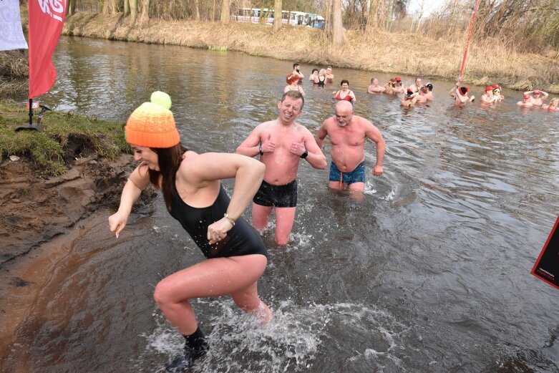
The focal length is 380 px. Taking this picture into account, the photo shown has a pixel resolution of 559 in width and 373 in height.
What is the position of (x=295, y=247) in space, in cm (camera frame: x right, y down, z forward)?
(19, 74, 469)

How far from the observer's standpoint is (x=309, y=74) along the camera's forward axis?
2212cm

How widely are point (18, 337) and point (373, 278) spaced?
3252 mm

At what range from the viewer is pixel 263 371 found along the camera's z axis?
2891 millimetres

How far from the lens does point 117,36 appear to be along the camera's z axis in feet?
108

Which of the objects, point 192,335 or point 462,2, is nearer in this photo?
point 192,335

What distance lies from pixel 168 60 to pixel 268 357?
21.7 m

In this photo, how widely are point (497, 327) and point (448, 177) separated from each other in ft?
14.4

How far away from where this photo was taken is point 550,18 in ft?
85.3

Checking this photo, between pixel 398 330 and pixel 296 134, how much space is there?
2248 mm

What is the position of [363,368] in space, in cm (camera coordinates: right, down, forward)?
(66, 141, 298)

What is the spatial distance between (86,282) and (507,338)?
3.88m

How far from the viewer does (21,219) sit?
3953mm

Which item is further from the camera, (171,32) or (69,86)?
(171,32)

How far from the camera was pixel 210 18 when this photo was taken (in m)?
36.5

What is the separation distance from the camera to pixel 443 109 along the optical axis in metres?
14.8

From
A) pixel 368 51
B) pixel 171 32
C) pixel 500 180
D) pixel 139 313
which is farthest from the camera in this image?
pixel 171 32

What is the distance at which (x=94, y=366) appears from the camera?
276 centimetres

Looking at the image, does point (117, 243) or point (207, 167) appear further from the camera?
point (117, 243)

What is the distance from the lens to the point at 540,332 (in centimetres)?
350

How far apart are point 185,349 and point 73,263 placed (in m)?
1.72

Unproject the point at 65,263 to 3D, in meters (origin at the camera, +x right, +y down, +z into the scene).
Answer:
(-2.13, 0.76, 3.82)

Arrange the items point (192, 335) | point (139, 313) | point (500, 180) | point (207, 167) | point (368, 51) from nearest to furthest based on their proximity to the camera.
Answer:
1. point (207, 167)
2. point (192, 335)
3. point (139, 313)
4. point (500, 180)
5. point (368, 51)
